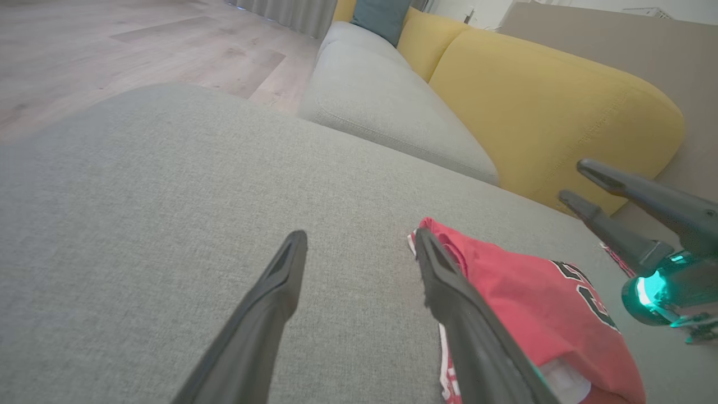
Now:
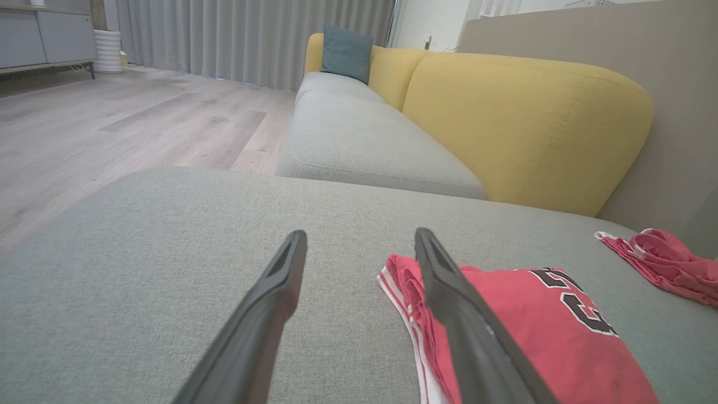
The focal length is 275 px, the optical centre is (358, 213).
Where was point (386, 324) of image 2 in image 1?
[413, 281]
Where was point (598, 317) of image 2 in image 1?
[606, 313]
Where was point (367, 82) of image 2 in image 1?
[396, 44]
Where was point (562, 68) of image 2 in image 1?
[609, 73]
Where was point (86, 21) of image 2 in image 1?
out of view
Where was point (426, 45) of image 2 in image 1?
[466, 18]
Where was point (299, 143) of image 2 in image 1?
[327, 92]
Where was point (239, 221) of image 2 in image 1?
[272, 155]
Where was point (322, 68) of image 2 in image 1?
[352, 19]
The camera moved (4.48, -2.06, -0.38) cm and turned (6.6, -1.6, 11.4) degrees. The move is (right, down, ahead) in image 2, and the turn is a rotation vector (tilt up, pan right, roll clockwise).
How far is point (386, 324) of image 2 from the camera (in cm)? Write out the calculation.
Match in image 1: (413, 281)
Lens distortion: small
Without the rotation = (413, 281) rotated by (-6.6, 1.6, -11.4) degrees = (439, 302)
Shift in x = 439 - 386 = 53 px
Pixels from centre = 439 - 358 = 81 px
Depth = (focal length · move right - pixels from centre · move ahead) / shift = (275 · 4.48 - 81 · (-0.38)) / 53 = (1232 - (-30.78)) / 53 = 1262.78 / 53 = 23.8 cm
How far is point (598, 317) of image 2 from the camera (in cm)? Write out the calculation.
Match in image 1: (606, 313)
Lens distortion: too large to triangulate
Depth by eye ≈ 24.5 cm
